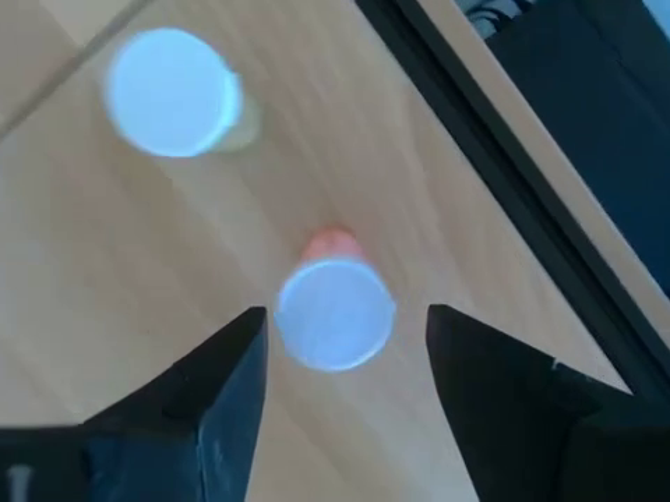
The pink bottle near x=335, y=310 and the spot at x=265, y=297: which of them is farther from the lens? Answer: the spot at x=265, y=297
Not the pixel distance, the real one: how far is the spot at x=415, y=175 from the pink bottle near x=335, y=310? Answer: 7.2 cm
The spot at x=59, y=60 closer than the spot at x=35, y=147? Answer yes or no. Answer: no
